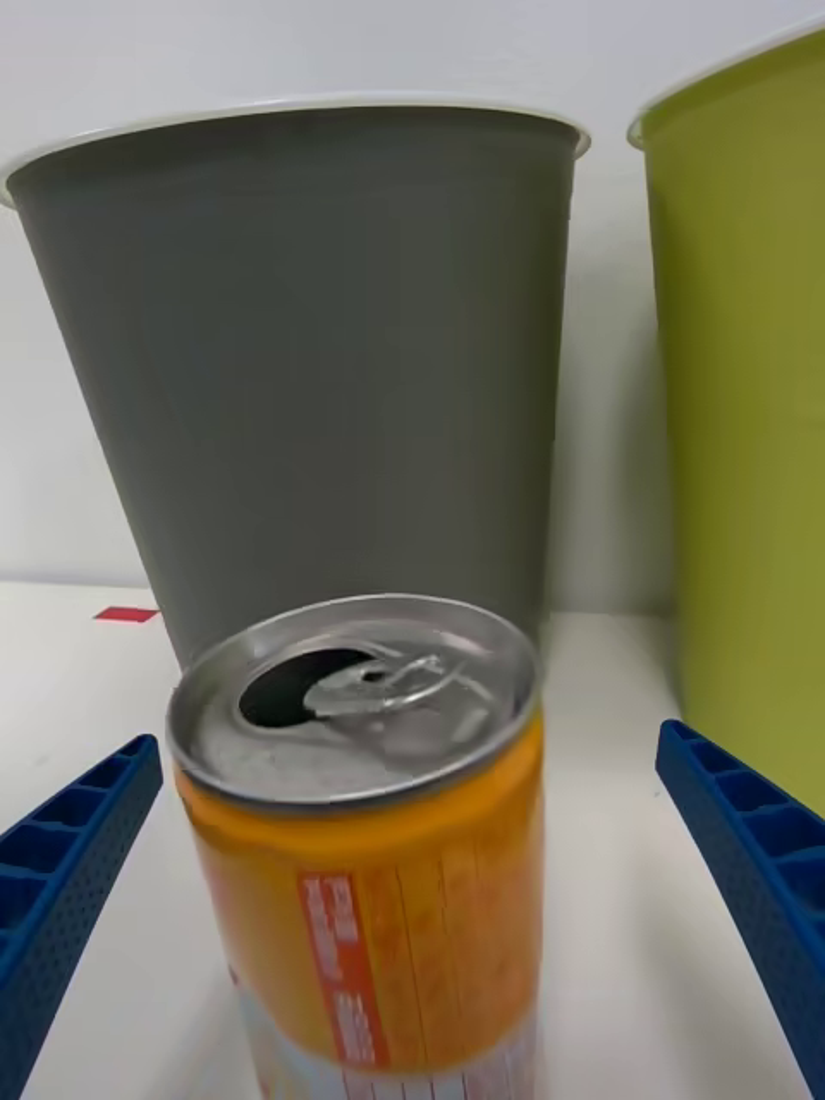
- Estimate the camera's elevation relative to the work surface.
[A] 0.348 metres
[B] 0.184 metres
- [B] 0.184 metres
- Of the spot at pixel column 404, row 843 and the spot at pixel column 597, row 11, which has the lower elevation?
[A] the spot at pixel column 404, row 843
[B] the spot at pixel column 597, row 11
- [A] the spot at pixel column 404, row 843
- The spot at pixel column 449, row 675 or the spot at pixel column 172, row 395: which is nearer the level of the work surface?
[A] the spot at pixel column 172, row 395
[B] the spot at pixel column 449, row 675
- [B] the spot at pixel column 449, row 675
